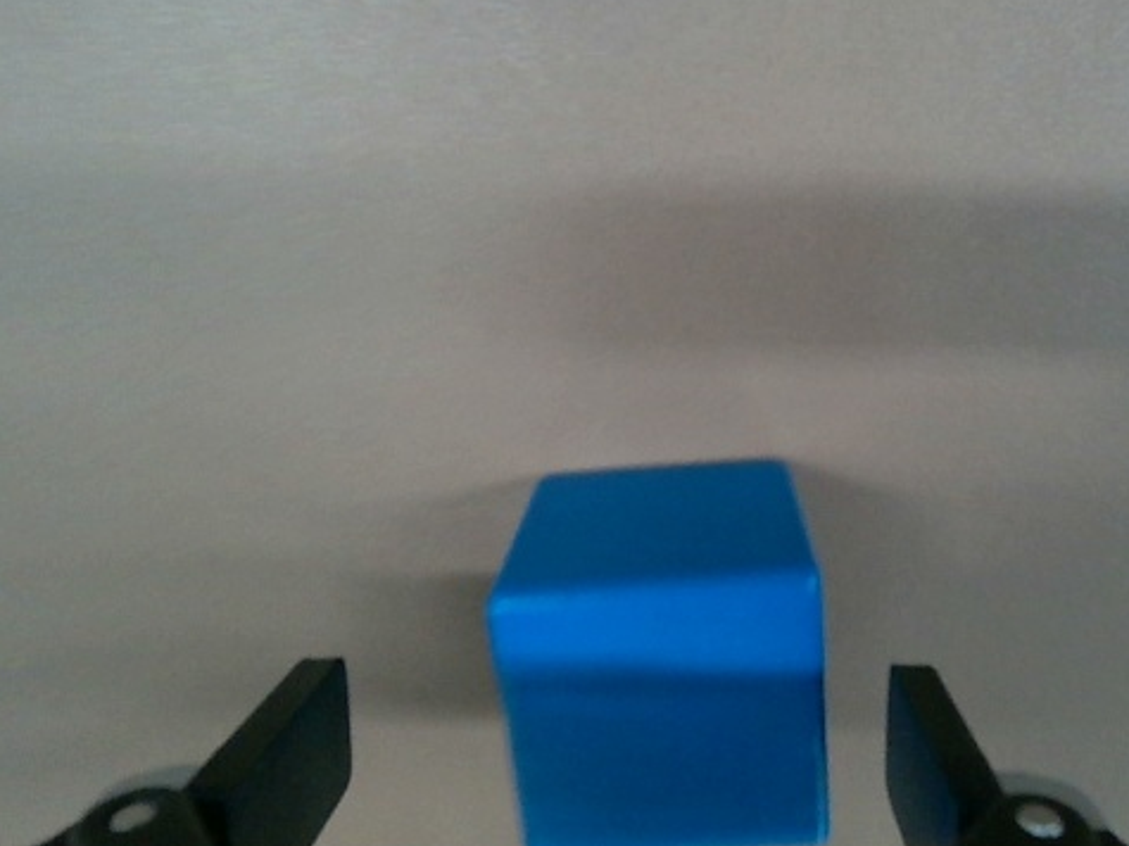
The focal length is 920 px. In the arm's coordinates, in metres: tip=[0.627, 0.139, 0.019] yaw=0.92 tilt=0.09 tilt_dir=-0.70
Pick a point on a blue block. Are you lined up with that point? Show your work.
Blue block: pixel (664, 683)
Where the gripper would land: (627, 687)
Error right in the picture ≈ 0.008 m
Error up in the picture ≈ 0.015 m
Picture right, in the arm's axes = (cos(yaw), sin(yaw)) = (cos(0.92), sin(0.92)) = (0.606, 0.796)
Picture up, in the arm's axes = (-sin(yaw), cos(yaw)) = (-0.796, 0.606)
Move = error right × picture right + error up × picture up = 0.008 × (0.606, 0.796) + 0.015 × (-0.796, 0.606) = (-0.007, 0.015) m
New position = tip + move = (0.627, 0.139) + (-0.007, 0.015) = (0.620, 0.154) m
Distance to move = √((-0.007)² + 0.015²) = 0.017 m
Lined up (within 0.02 m)? 0.017 < 0.02, so yes
